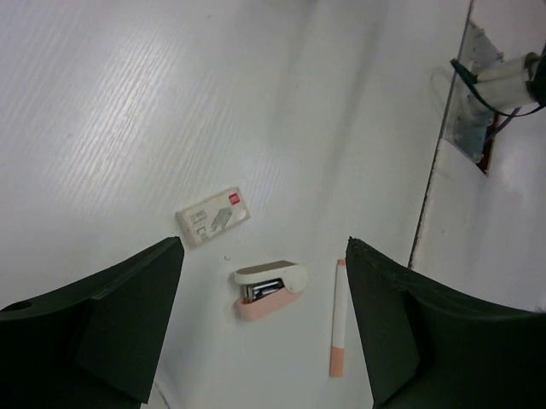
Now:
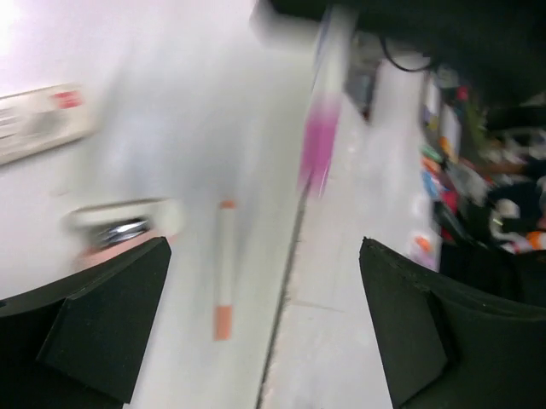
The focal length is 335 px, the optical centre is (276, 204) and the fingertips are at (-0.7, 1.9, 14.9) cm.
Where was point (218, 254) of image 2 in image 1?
[334, 305]
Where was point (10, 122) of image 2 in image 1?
[203, 218]
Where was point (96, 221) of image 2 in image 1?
[247, 281]
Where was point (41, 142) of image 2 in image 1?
[218, 230]
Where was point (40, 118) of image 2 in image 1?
[218, 213]
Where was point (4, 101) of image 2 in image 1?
[201, 205]
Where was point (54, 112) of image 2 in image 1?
[225, 209]
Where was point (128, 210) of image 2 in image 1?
[268, 273]
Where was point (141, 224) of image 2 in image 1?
[276, 283]
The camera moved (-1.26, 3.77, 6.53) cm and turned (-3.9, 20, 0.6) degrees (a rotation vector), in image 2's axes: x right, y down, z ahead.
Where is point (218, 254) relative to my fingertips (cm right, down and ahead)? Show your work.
Match in image 1: (334, 305)
Lens distortion: small
Corrected for the turn = (334, 305) rotated by (3.9, -20, -0.6) degrees = (217, 280)
Parallax in y = 280 - 254 = 26 px
Pixels from centre = 280 - 204 = 76 px
Depth = (focal length * move down - pixels from centre * move ahead) / parallax = (335 * 3.77 - 76 * 6.53) / 26 = (1262.95 - 496.28) / 26 = 766.67 / 26 = 29.5 cm
Right of the camera = (x - centre x) * depth / focal length = (218 - 276) * 29.5 / 335 = -5.1 cm
Down from the camera = (y - centre y) * depth / focal length = (254 - 204) * 29.5 / 335 = 4.4 cm
Offset = (right, down, depth) - fingertips = (-5.1, 4.4, 29.5) - (-0.7, 1.9, 14.9) = (-4.4, 2.5, 14.6) cm
If I closed now, would that point be between the fingertips? no
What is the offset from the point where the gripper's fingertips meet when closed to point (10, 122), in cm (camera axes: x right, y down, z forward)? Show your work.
Match in image 1: (203, 218)
Lens distortion: small
Corrected for the turn = (203, 218) rotated by (3.9, -20, -0.6) degrees = (64, 197)
Parallax in y = 197 - 122 = 75 px
Pixels from centre = 197 - 204 = -7 px
Depth = (focal length * move down - pixels from centre * move ahead) / parallax = (335 * 3.77 - (-7) * 6.53) / 75 = (1262.95 - (-45.71)) / 75 = 1308.66 / 75 = 17.4 cm
Right of the camera ~ -13.9 cm
Down from the camera ~ -4.4 cm
Offset = (right, down, depth) - fingertips = (-13.9, -4.4, 17.4) - (-0.7, 1.9, 14.9) = (-13.2, -6.3, 2.5) cm
If I closed now, would that point be between the fingertips? no
